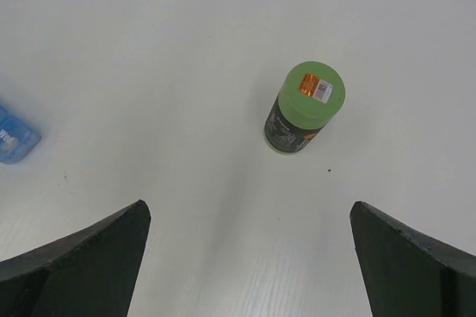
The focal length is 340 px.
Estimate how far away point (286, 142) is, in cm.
32.3
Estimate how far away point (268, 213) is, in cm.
34.2
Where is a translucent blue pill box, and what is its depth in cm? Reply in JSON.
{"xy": [9, 138], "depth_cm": 30.2}
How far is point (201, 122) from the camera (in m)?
0.355
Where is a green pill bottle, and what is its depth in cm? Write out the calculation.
Location: (312, 96)
Edge pixels: (278, 96), (328, 121)
Size in pixels = √((328 - 278)² + (121 - 96)²) = 56 px
Real size ≈ 4.5 cm
Depth = focal length · real size / size in pixels = 340 · 4.5 / 56 = 27.3 cm
